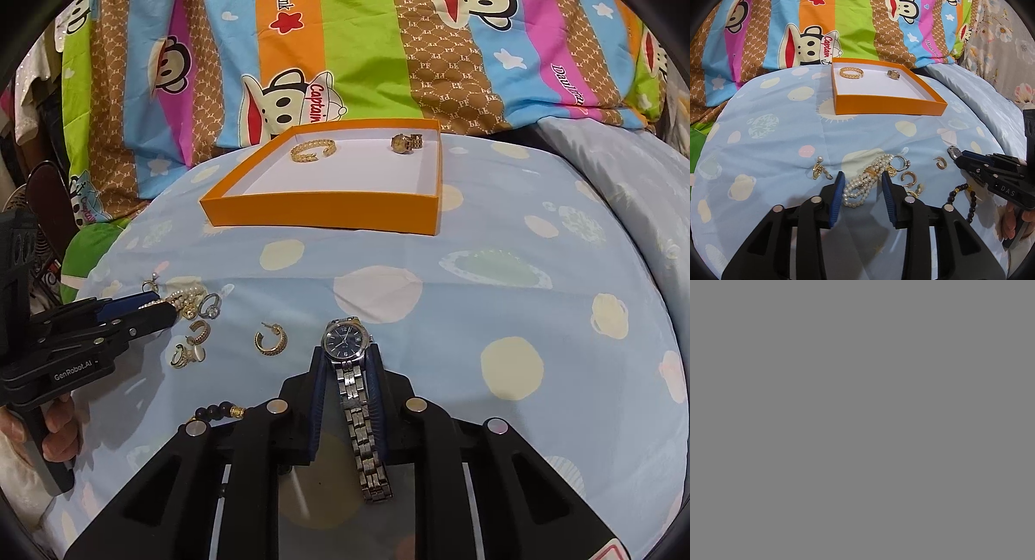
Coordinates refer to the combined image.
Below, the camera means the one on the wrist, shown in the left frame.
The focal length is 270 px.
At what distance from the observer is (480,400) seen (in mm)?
101

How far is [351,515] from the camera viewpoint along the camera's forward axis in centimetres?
7.9

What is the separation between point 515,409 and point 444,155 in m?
0.262

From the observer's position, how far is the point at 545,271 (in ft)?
0.447

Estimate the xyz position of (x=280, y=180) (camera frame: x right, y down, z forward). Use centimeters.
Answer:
(-7.3, -12.1, 27.2)

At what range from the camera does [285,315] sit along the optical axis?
0.496ft

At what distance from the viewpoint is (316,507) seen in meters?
0.083

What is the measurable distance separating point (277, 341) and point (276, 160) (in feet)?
0.861

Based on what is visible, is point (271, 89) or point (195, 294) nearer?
point (195, 294)

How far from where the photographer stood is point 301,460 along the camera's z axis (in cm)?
6.0

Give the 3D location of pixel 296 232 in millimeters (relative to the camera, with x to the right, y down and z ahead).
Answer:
(-38, -44, 200)

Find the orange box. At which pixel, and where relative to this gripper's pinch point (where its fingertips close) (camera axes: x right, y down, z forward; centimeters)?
[322,209], offset (-1.9, -9.4, 5.5)

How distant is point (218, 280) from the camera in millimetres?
183

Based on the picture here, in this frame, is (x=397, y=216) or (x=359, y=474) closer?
(x=359, y=474)

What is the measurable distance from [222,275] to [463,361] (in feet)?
0.555

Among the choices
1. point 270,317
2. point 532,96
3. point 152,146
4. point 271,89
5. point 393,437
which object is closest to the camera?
point 393,437

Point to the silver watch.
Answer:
[345,340]

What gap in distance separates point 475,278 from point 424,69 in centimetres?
41.6

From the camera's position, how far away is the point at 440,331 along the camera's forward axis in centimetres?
12.8
